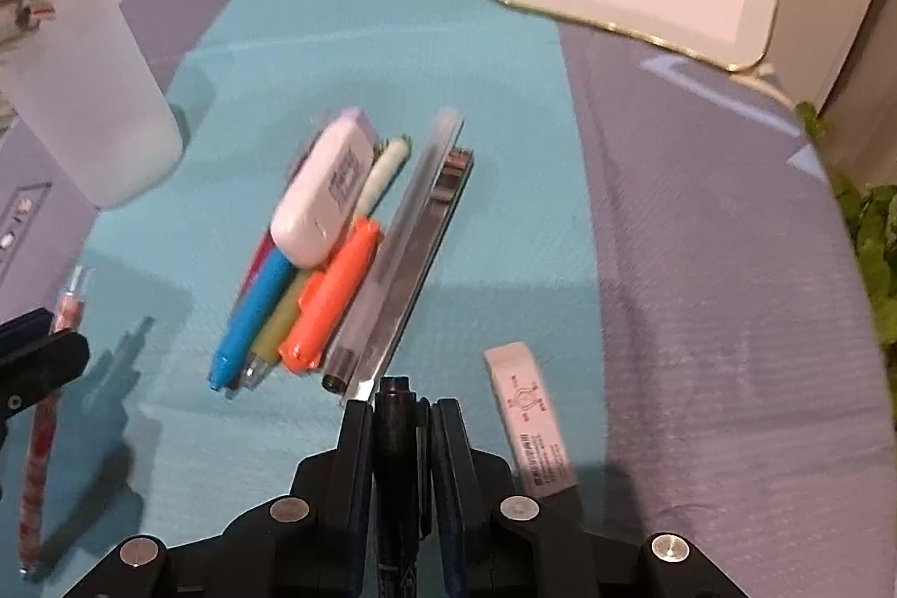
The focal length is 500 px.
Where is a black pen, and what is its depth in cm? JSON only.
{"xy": [397, 403], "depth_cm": 11.8}
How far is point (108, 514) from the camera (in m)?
0.153
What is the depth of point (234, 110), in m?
0.260
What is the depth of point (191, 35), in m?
0.320
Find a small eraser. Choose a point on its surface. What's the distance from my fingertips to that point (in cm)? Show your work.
Where the fingertips would meet: pixel (404, 422), depth ≈ 12.9 cm
Small eraser: pixel (522, 399), depth ≈ 15.2 cm
Ahead = object depth - fingertip depth = 15.2 - 12.9 = 2.3 cm
Right of the fingertips ≈ 3.8 cm
Down from the fingertips ≈ -0.1 cm
Distance = sqrt(ahead^2 + right^2 + down^2) = sqrt(2.3^2 + 3.8^2 + (-0.1)^2) = 4.4 cm
